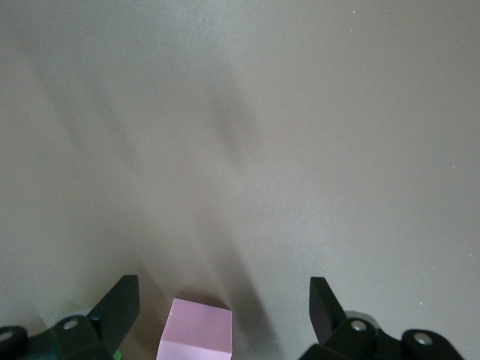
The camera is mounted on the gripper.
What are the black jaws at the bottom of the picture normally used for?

Gripping and picking up objects

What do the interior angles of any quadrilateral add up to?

The interior angles of any quadrilateral add up to 360 degrees.

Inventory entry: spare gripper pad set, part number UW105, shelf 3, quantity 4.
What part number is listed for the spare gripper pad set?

UW105

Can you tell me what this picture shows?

Two black gripper fingers reach in from the bottom edge over a plain grey surface, with a pale pink block between them.

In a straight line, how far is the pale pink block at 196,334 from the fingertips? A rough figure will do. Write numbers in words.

twelve centimetres

